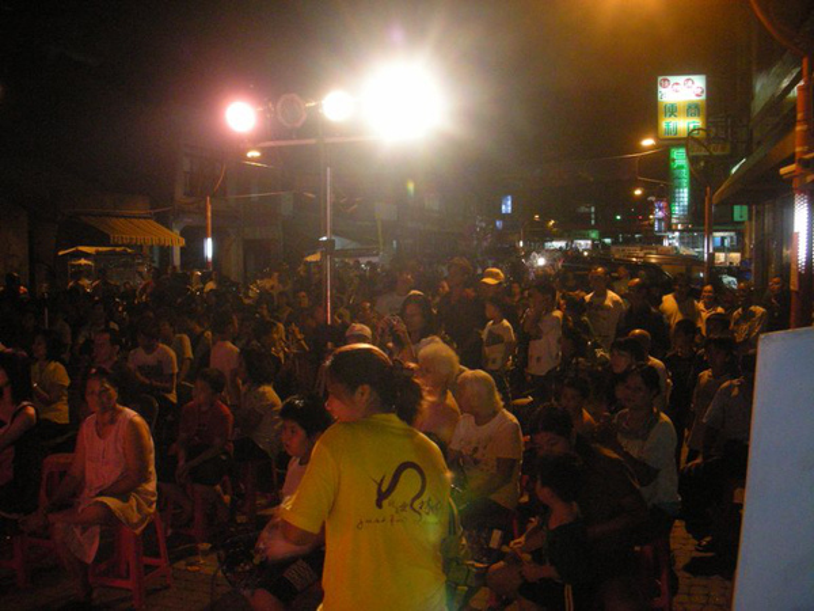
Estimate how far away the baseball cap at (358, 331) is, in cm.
589.1
